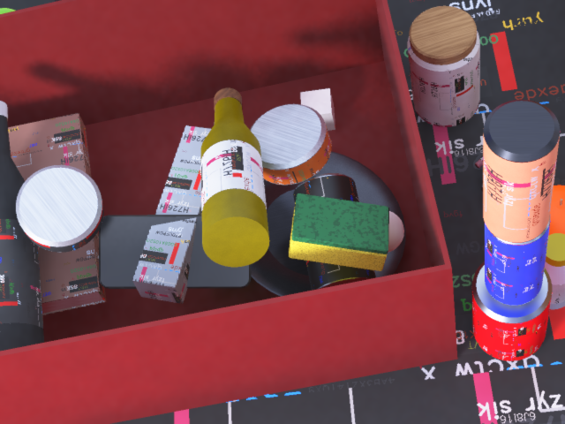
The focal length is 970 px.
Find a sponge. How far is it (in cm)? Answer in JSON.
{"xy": [340, 232], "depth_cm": 89.6}
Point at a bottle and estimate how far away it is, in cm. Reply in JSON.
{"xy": [232, 187], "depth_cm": 88.1}
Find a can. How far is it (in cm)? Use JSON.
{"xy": [292, 143], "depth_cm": 98.6}
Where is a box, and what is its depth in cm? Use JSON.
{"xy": [177, 237], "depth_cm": 99.4}
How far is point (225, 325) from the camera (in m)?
0.860
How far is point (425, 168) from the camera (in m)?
0.870
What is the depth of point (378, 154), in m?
1.141
